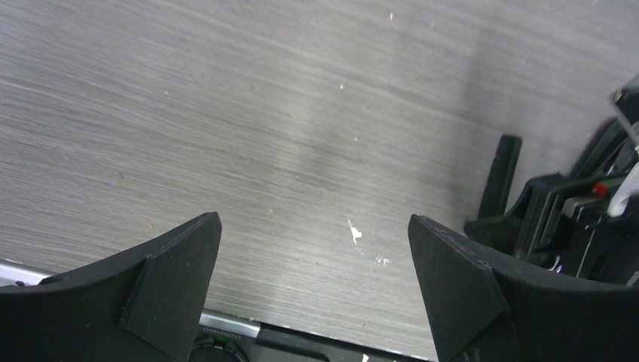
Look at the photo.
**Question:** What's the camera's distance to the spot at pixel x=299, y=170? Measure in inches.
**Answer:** 10.9

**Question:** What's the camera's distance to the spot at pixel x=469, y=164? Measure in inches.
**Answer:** 11.6

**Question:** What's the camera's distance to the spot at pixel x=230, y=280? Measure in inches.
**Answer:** 11.1

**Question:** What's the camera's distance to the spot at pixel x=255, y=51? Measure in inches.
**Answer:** 10.4

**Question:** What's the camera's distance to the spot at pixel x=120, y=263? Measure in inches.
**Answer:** 3.4

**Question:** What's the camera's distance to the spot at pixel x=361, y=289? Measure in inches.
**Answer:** 11.6

